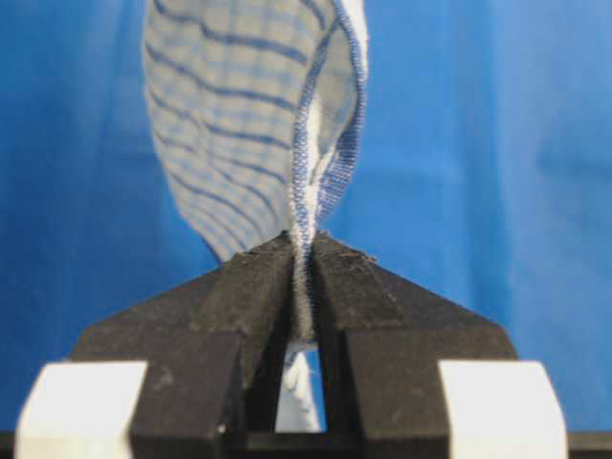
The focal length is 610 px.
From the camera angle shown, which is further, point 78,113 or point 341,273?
point 78,113

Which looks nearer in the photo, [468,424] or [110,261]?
[468,424]

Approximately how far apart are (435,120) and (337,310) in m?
0.391

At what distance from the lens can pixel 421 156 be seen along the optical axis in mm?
460

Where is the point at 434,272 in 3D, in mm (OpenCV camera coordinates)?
(98, 33, 429)

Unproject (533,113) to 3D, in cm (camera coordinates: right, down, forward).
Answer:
(18.2, -8.6, 46.6)

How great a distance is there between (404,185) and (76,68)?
0.279 m

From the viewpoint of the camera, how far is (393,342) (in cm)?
9.0

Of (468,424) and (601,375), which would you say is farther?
(601,375)

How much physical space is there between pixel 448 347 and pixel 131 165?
408 millimetres

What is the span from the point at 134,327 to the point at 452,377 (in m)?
0.048

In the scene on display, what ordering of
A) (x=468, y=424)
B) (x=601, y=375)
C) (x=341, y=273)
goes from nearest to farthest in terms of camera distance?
(x=468, y=424)
(x=341, y=273)
(x=601, y=375)

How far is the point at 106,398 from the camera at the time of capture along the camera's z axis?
0.247 feet

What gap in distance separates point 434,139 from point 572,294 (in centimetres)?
14.8

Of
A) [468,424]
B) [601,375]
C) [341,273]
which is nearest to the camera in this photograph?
[468,424]

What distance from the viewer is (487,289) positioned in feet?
1.384

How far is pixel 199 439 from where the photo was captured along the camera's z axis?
0.241ft

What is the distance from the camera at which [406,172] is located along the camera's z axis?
456 mm

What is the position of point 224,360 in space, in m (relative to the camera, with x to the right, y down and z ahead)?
(-0.010, 0.020, 0.089)

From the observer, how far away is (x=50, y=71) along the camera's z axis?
491 mm

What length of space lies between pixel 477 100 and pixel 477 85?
0.044 feet

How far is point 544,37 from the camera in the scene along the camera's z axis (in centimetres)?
48.4

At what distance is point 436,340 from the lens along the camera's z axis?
89 mm
